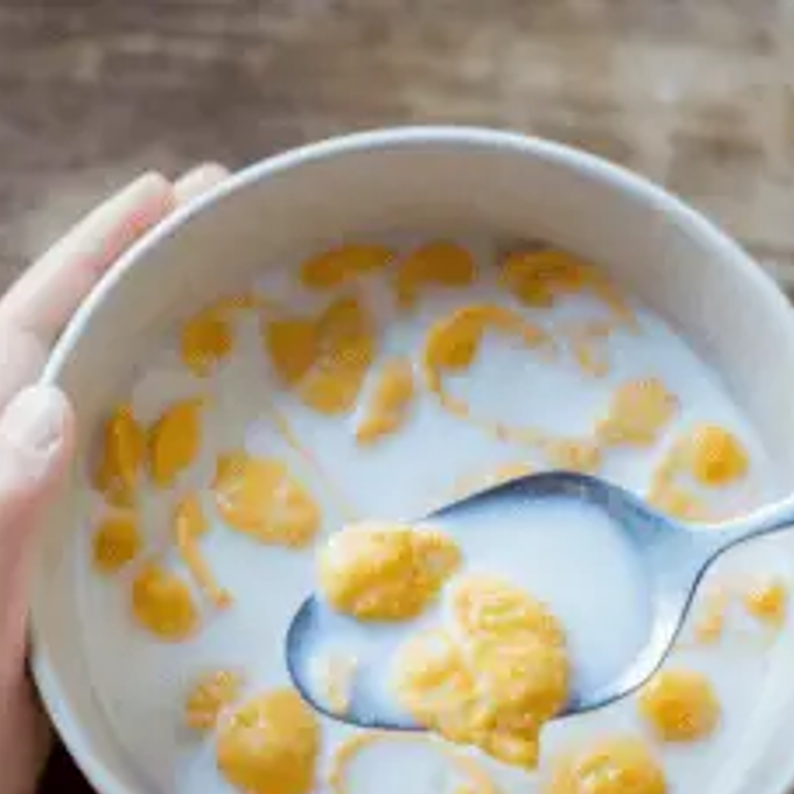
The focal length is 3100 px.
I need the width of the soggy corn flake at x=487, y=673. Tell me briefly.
I'd say 27 millimeters.
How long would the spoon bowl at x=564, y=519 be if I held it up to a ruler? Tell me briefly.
My estimate is 74 millimeters.
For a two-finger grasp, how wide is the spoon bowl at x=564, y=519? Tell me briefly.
Close to 39 millimeters.
